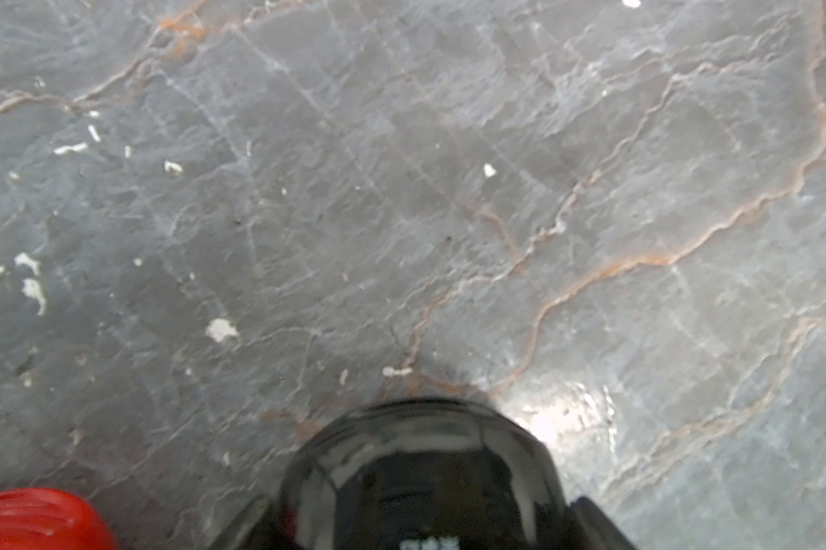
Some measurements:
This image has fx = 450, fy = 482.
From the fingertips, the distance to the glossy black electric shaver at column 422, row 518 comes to 2.5 cm.
